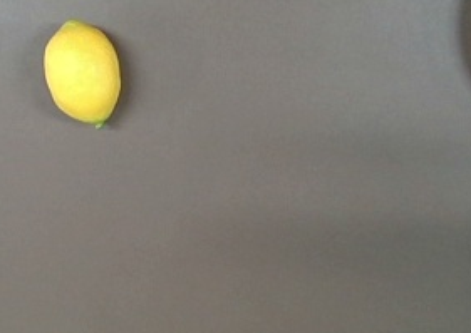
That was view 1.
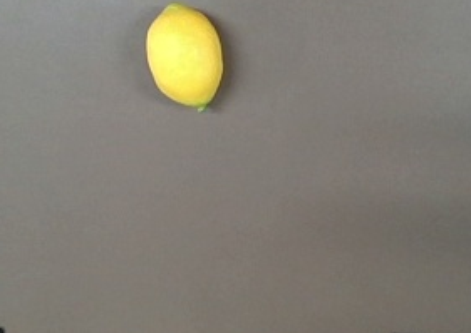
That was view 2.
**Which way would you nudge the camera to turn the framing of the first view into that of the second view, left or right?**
left

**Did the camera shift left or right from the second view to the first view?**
right

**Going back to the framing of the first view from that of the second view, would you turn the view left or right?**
right

